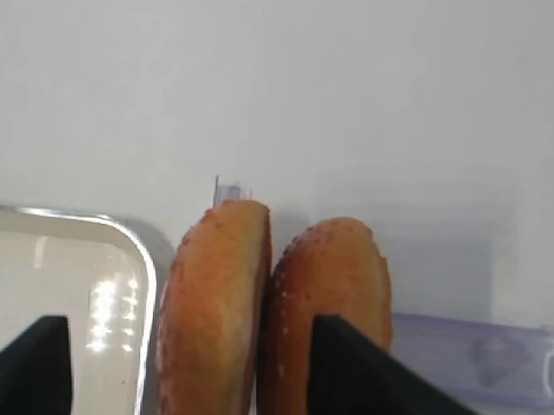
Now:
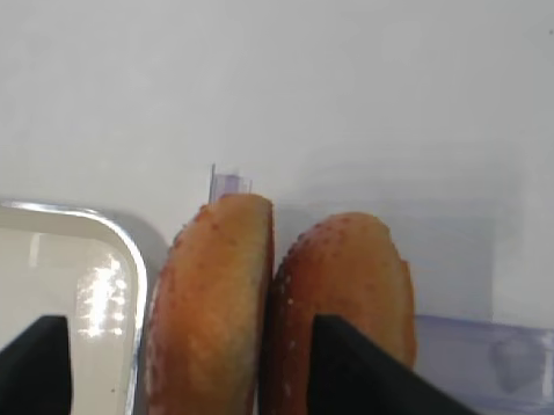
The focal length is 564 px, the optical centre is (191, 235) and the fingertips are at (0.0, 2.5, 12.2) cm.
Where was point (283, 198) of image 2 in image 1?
[281, 207]
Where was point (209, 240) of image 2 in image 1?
[213, 237]
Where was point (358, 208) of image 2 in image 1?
[350, 215]
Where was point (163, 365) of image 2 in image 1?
[174, 343]
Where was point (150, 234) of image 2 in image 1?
[158, 239]
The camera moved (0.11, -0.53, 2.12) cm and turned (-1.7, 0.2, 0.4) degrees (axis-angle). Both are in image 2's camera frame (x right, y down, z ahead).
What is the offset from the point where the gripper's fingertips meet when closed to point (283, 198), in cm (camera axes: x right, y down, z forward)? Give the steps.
Same point in image 1: (281, 207)
Lens distortion: small
Without the rotation = (281, 207) rotated by (1.7, -0.2, -0.4) degrees = (279, 190)
Parallax in y = 190 − 198 = -8 px, too small to triangulate
Depth ≈ 23.3 cm
Right of the camera = (x − centre x) × depth ÷ focal length = (283 − 191) × 23.3 ÷ 564 = 3.8 cm
Down from the camera = (y − centre y) × depth ÷ focal length = (198 − 235) × 23.3 ÷ 564 = -1.5 cm
From the fingertips = (right, down, depth) − fingertips = (3.8, -1.5, 23.3) − (0.0, 2.5, 12.2) = (3.8, -4.0, 11.1) cm
If I closed now, would that point be between the fingertips? no
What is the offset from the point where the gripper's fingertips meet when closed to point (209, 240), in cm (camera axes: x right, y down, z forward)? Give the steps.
Same point in image 1: (213, 237)
Lens distortion: small
Without the rotation = (213, 237) rotated by (1.7, -0.2, -0.4) degrees = (211, 220)
Parallax in y = 220 − 240 = -20 px
Pixels from centre = 220 − 235 = -15 px
Depth = (focal length × move down − pixels from centre × move ahead) ÷ parallax = (564 × (-0.53) − (-15) × 2.12) ÷ (-20) = (-298.92 − (-31.8)) ÷ (-20) = -267.12 ÷ (-20) = 13.4 cm
Right of the camera = (x − centre x) × depth ÷ focal length = (209 − 191) × 13.4 ÷ 564 = 0.4 cm
Down from the camera = (y − centre y) × depth ÷ focal length = (240 − 235) × 13.4 ÷ 564 = 0.1 cm
From the fingertips = (right, down, depth) − fingertips = (0.4, 0.1, 13.4) − (0.0, 2.5, 12.2) = (0.4, -2.4, 1.2) cm
If I closed now, would that point be between the fingertips? no
